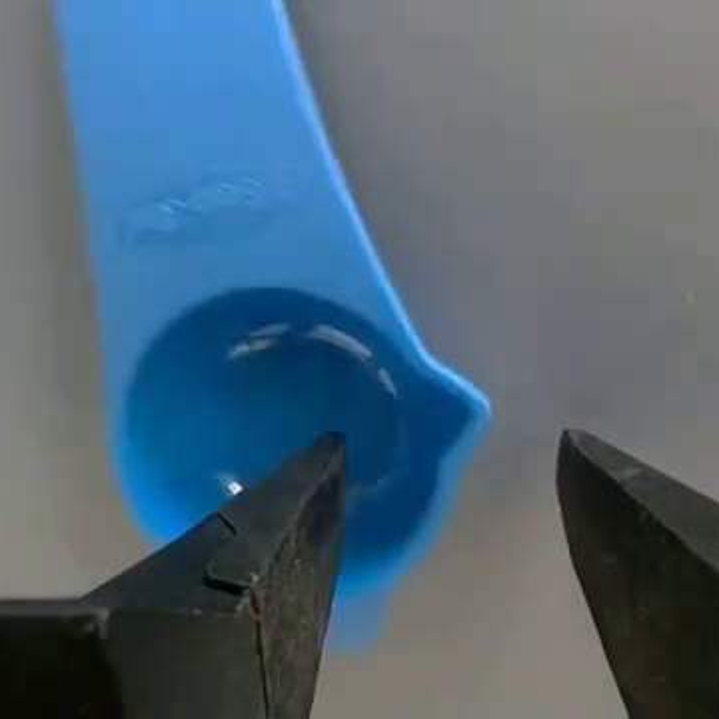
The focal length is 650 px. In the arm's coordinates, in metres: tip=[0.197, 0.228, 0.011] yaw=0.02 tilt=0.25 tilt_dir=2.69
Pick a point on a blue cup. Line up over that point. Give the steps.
Blue cup: pixel (264, 352)
Spot straight below the gripper: (479, 445)
Error right in the image ≈ -0.041 m
Error up in the image ≈ 0.016 m
Image right, in the arm's axes = (cos(yaw), sin(yaw)) = (cos(0.02), sin(0.02)) = (1.000, 0.020)
Image up, in the arm's axes = (-sin(yaw), cos(yaw)) = (-0.020, 1.000)
Move = error right × image right + error up × image up = -0.041 × (1.000, 0.020) + 0.016 × (-0.020, 1.000) = (-0.041, 0.015) m
Target = tip + move = (0.197, 0.228) + (-0.041, 0.015) = (0.156, 0.243) m
Distance to move = √((-0.041)² + 0.015²) = 0.044 m
Lined up before the move (within 0.02 m)? 0.044 ≥ 0.02, so no
